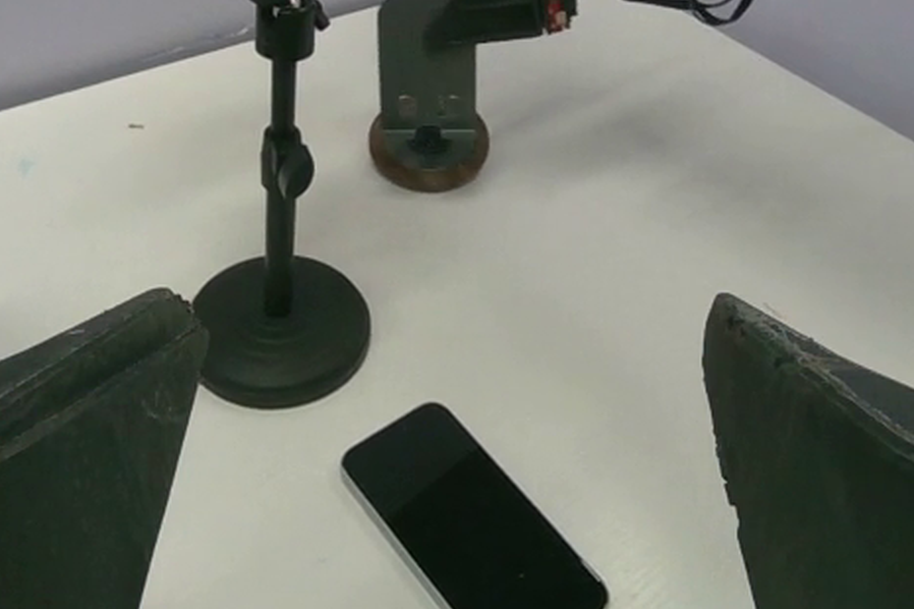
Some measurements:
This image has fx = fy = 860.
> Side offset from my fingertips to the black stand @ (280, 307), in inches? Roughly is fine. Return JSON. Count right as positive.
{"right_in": -4}
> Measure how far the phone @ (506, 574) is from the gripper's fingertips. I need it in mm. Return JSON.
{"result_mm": 316}
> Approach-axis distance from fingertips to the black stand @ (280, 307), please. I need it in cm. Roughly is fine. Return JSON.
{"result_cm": 19}
